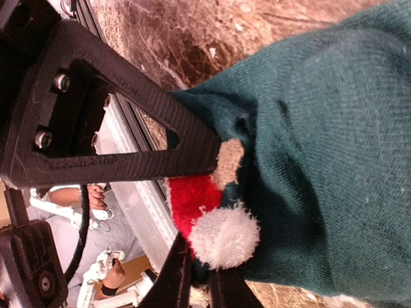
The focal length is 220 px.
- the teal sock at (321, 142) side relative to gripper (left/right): right
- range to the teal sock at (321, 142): 4.6 centimeters
